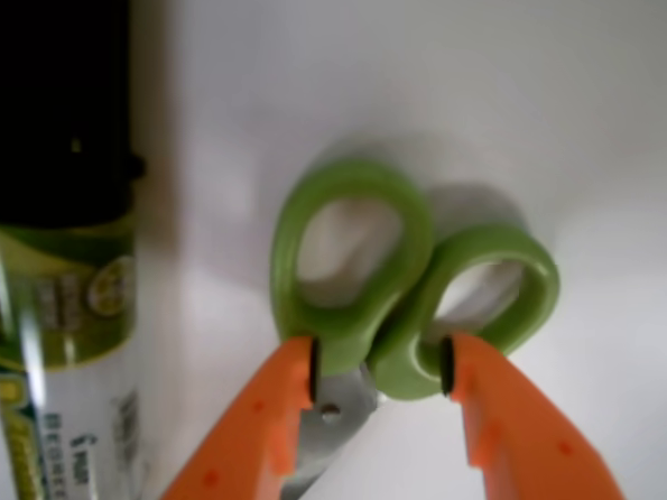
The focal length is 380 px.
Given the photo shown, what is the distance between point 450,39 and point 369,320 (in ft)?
0.15

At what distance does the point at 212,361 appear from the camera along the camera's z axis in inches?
3.25

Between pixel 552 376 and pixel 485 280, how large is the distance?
1.40 inches

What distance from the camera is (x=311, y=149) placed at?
0.205 ft

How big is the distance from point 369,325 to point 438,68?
44 mm

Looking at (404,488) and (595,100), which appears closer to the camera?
(595,100)

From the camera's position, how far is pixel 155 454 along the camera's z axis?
3.75 inches

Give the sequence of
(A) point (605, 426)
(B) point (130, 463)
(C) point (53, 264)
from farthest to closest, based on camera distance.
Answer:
(A) point (605, 426)
(B) point (130, 463)
(C) point (53, 264)

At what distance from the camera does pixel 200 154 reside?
6.3cm

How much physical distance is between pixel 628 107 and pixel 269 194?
61 millimetres

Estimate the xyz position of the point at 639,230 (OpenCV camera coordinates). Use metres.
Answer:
(0.059, -0.004, 0.071)

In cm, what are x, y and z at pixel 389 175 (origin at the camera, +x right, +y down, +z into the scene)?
(0.9, -1.2, 6.0)

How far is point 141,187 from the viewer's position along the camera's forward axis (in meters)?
0.07

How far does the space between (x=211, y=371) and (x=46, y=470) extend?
30mm

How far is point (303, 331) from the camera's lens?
0.232 feet

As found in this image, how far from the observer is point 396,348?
73 millimetres

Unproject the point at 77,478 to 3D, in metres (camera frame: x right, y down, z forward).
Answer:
(-0.043, 0.039, 0.066)

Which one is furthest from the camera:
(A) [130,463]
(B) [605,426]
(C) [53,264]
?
(B) [605,426]

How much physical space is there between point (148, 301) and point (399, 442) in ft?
0.23

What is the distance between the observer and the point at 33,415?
2.30 inches

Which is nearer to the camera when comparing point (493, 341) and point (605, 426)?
point (493, 341)

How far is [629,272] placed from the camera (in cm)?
7.5

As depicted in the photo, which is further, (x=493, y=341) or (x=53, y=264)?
(x=493, y=341)
